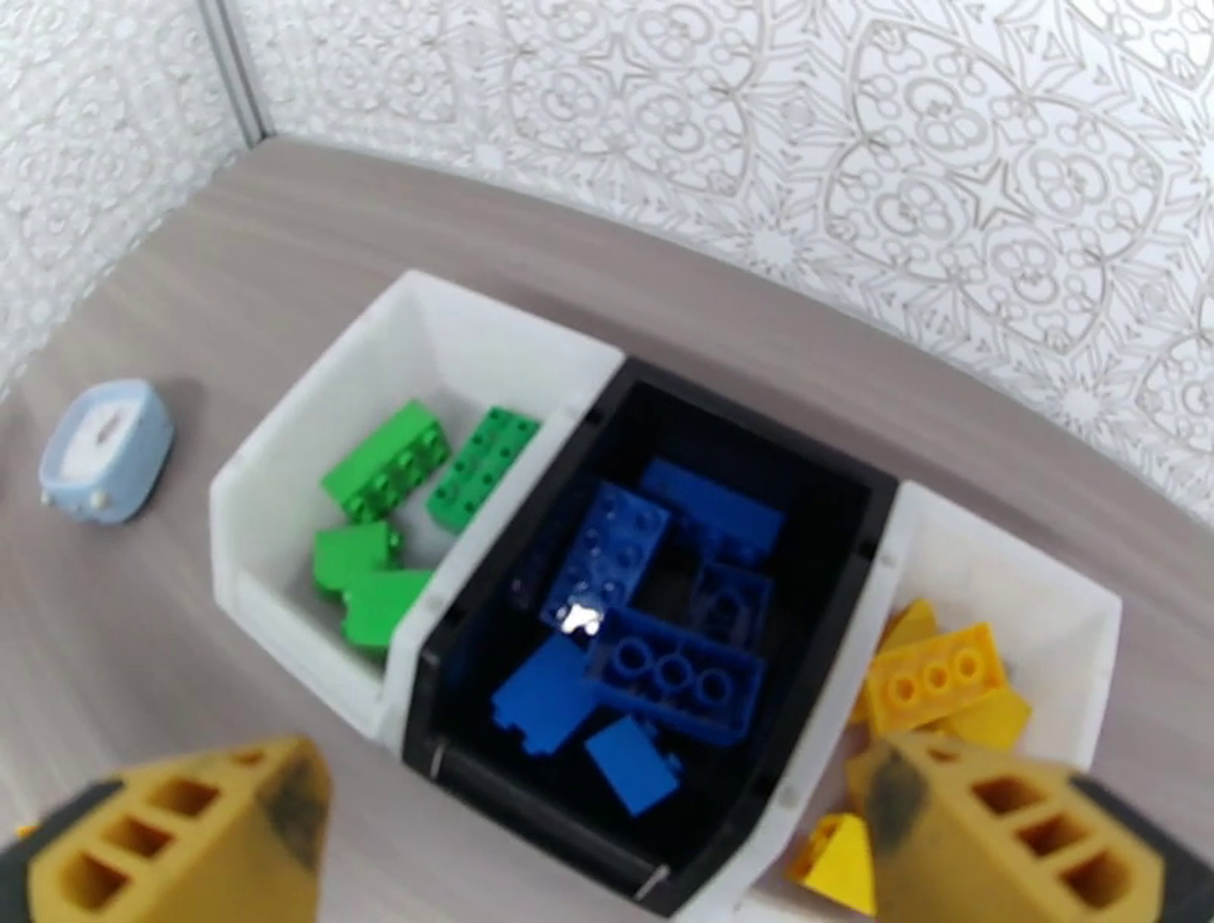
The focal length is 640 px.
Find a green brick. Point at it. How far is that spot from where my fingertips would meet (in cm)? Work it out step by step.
Where the fingertips would meet: at (617, 780), depth ≈ 9.0 cm
Green brick: at (500, 437), depth ≈ 30.5 cm
Forward = object depth - fingertip depth = 30.5 - 9.0 = 21.5 cm
Right of the fingertips ≈ -5.2 cm
Down from the fingertips ≈ -6.2 cm
Total distance = √(forward² + right² + down²) = √(21.5² + (-5.2)² + (-6.2)²) = 23.0 cm
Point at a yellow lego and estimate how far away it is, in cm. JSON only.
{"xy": [924, 680], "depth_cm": 21.2}
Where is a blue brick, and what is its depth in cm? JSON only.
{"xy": [651, 668], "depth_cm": 21.8}
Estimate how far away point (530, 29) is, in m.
0.352
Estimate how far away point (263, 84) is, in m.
0.523
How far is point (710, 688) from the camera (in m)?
0.223
